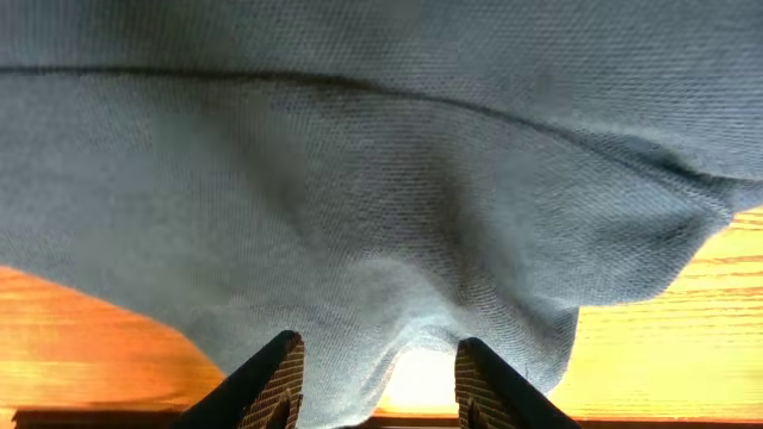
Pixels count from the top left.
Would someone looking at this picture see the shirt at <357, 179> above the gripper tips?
Yes

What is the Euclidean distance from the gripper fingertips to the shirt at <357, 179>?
Around 0.047 m

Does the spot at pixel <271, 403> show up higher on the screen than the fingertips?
No

